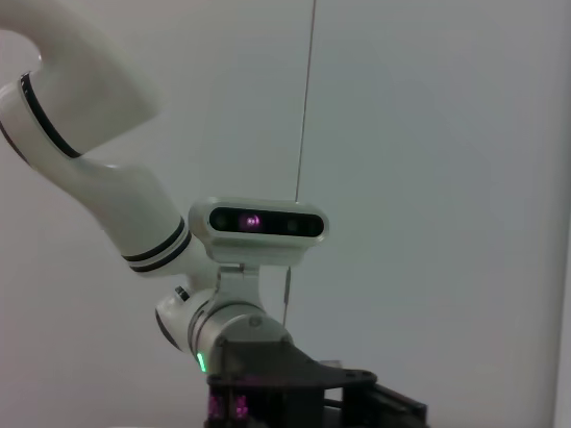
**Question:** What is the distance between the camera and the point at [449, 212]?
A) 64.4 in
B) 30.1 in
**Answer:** B

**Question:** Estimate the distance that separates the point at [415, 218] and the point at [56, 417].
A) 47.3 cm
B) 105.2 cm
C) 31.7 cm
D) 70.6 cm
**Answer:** A

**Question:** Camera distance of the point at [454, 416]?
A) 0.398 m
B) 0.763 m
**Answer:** B

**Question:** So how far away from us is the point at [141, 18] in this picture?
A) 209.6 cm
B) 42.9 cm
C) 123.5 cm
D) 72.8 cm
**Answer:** D

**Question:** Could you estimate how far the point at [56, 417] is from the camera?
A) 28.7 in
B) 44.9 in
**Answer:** A

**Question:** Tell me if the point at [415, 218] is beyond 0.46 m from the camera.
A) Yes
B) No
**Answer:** A

